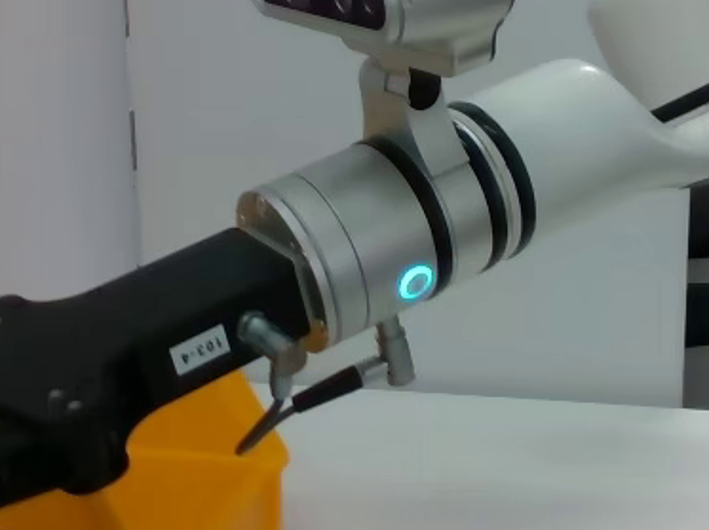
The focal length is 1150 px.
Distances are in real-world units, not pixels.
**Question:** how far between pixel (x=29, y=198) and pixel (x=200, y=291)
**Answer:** 16.4 inches

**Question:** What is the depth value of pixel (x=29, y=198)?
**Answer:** 28.9 inches

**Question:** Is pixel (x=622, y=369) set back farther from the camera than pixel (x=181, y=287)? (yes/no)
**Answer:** Yes

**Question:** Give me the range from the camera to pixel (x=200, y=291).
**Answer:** 13.9 inches

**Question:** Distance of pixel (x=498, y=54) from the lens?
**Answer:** 30.8 inches

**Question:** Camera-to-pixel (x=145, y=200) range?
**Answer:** 34.6 inches

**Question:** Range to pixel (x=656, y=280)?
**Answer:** 31.0 inches

